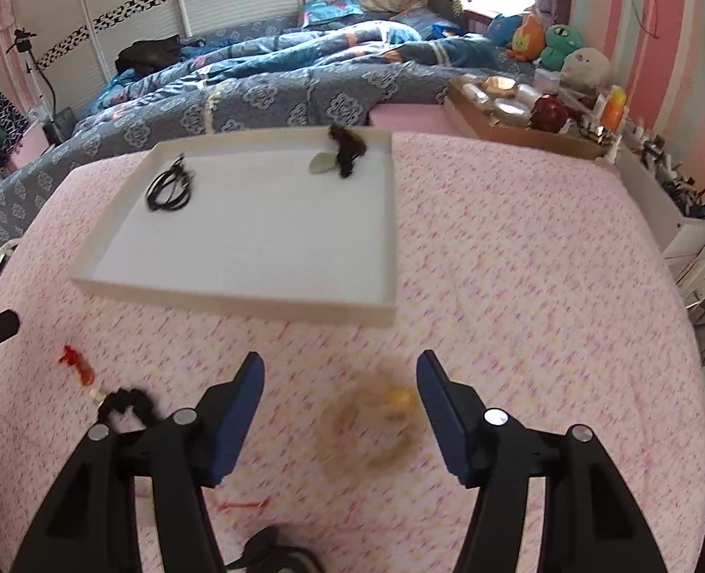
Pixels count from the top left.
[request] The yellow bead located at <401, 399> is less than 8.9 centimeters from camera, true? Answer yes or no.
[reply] No
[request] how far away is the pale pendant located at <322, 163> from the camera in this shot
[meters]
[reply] About 0.336 meters
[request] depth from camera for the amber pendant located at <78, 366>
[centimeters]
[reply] About 20.3 centimeters
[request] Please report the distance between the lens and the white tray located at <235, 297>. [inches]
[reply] About 8.4 inches
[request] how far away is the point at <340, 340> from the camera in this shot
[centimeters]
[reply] About 23.1 centimeters
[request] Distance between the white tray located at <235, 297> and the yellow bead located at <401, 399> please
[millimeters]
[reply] About 132 millimeters
